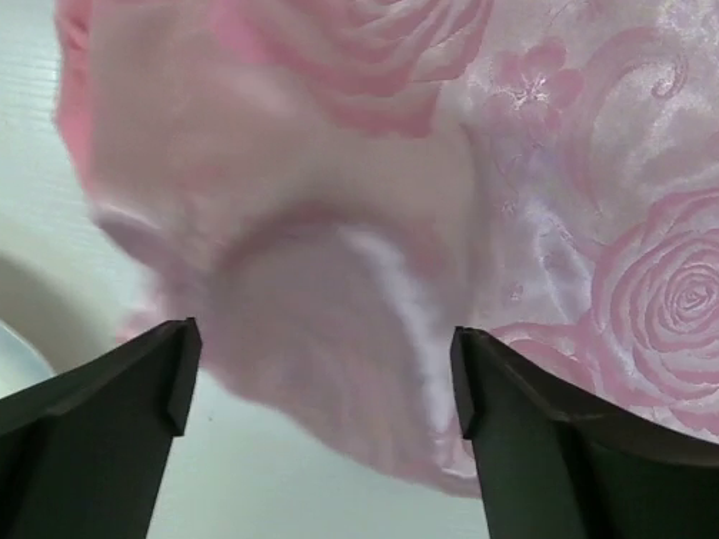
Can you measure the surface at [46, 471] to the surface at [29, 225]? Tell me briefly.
They're about 23.2 cm apart.
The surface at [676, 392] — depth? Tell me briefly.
30.8 cm or so.
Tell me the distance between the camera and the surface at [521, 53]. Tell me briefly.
I'd say 24.7 cm.
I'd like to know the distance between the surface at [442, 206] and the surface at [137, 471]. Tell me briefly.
Roughly 19.1 cm.
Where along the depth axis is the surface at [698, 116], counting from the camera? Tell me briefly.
It's 25.7 cm away.
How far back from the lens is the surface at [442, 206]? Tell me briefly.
Maybe 27.0 cm.
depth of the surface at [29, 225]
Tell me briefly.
About 27.3 cm from the camera.
